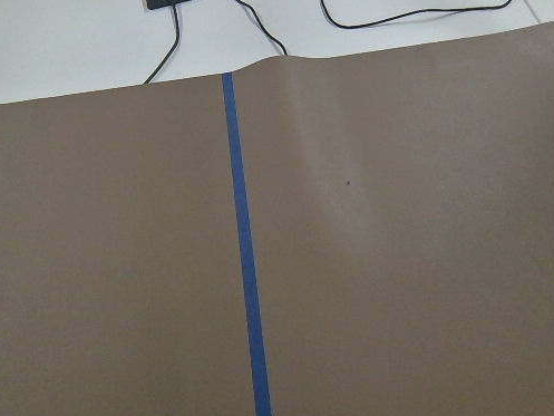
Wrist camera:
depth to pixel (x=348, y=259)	39 centimeters
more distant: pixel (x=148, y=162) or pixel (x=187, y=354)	pixel (x=148, y=162)
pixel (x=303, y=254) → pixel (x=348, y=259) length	3 centimeters
